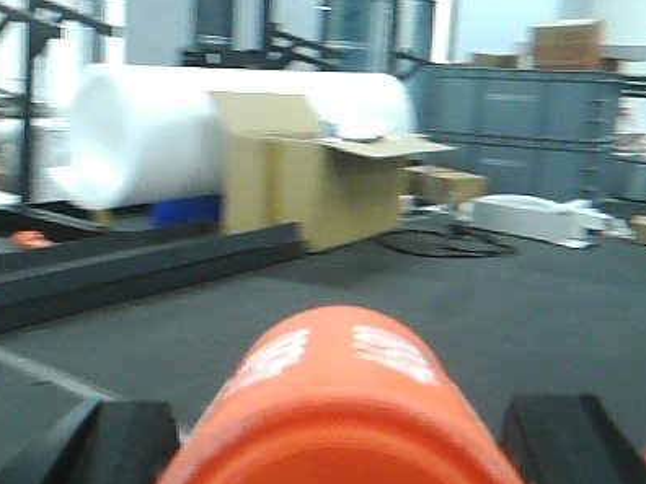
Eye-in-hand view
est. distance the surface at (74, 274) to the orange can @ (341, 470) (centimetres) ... 131
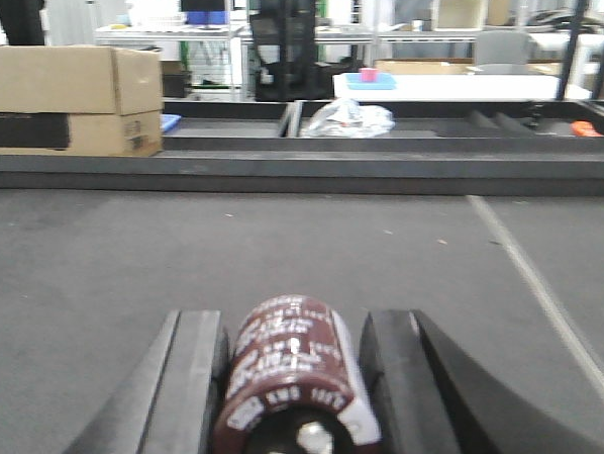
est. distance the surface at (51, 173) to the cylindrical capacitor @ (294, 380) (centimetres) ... 107
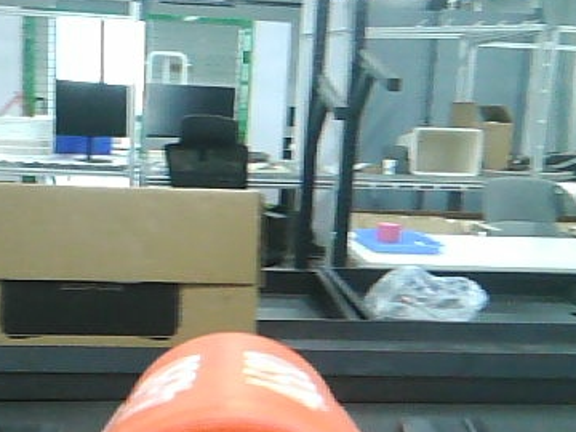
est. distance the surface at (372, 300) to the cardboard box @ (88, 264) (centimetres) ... 91
